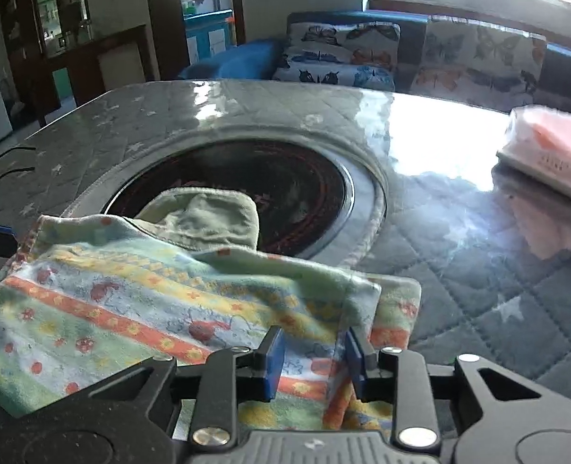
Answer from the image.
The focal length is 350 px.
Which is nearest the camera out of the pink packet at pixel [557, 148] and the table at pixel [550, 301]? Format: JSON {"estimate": "table"}
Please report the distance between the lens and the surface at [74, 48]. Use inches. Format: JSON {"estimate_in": 86}
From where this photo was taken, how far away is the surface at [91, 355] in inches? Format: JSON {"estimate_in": 6}
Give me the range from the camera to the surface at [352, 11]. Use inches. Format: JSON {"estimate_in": 68}
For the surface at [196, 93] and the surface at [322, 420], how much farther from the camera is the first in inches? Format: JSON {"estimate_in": 18}
